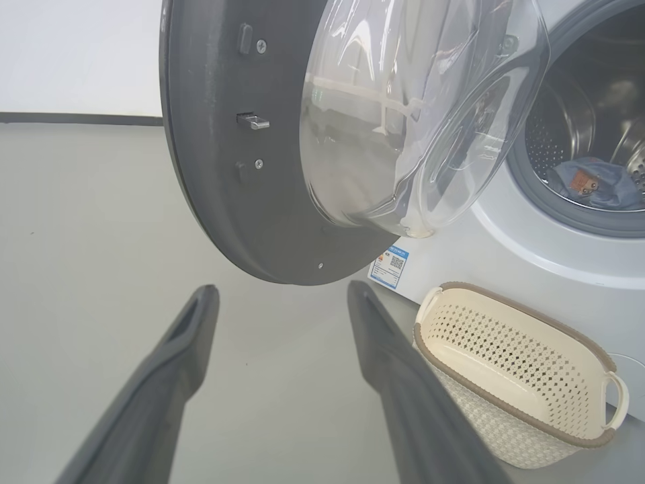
[request] Say whether the spot at pixel (137,277) sits closer to the lens than the spot at pixel (629,305) does. (yes/no)
[reply] no
[request] How far does the spot at pixel (182,282) lie from the point of view of this shot? Round it. Spell it out.
[reply] sixty-seven centimetres
[request] Which is closer to where the photo was taken from, the spot at pixel (333,300) or the spot at pixel (546,220)?
[reply] the spot at pixel (546,220)
[request] Tell me the distance from the viewpoint to the spot at pixel (45,320). Round it. Spell it out.
[reply] fifty-four centimetres
[request] Please tell me the depth of the spot at pixel (631,377) as seen from the camera. Round it. Spell it out.
[reply] fifty-one centimetres
